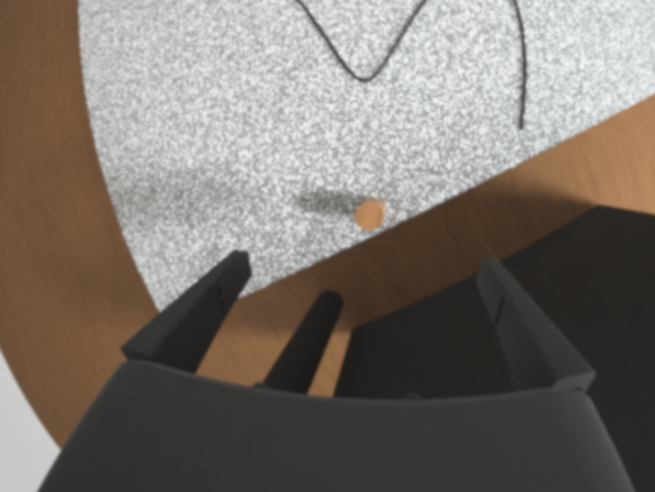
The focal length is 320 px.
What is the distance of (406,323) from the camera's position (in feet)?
2.843

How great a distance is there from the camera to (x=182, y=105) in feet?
1.018

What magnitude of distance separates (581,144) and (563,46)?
0.788 metres

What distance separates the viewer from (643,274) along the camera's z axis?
389mm

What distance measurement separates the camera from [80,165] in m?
1.190

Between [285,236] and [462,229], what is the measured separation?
28.72 inches

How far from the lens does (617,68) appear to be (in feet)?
0.643

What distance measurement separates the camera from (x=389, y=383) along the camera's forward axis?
63.3cm

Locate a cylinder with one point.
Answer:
[371, 214]

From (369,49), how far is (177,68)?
8.76 inches

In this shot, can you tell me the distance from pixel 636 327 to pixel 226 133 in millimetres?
635

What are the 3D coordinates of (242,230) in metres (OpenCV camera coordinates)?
(-0.088, -0.014, 0.323)

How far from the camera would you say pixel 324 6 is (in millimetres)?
255

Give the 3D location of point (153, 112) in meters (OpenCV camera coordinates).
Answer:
(-0.215, -0.148, 0.321)

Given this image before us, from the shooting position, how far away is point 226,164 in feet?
1.024
